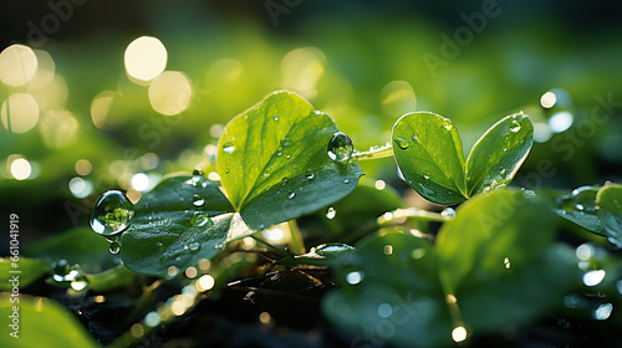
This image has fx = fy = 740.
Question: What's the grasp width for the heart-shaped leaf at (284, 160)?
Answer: 14 mm.

